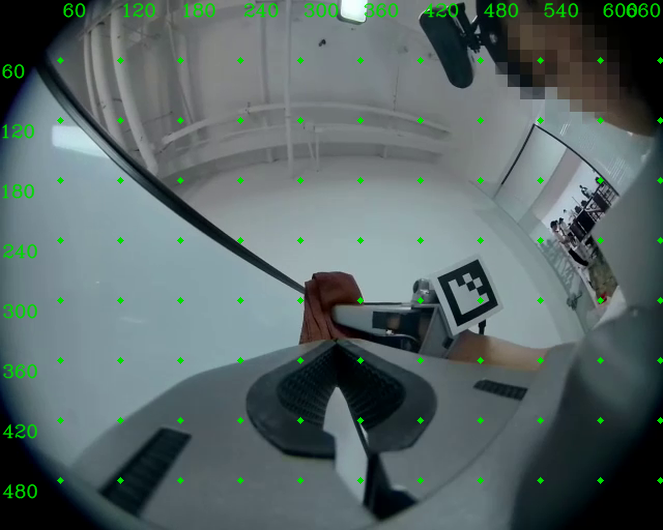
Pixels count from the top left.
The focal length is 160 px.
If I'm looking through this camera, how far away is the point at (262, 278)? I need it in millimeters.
697
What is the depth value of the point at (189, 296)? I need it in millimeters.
607
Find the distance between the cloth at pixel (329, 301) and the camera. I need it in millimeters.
213
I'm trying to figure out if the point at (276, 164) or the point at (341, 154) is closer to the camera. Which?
point at (276, 164)
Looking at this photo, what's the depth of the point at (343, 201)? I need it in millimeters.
1084
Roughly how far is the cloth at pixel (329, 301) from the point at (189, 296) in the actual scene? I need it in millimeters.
808
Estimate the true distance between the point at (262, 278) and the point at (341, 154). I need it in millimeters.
1834
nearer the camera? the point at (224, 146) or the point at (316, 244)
point at (316, 244)
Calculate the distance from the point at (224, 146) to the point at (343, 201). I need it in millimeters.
1307
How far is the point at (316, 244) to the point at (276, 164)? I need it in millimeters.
1295
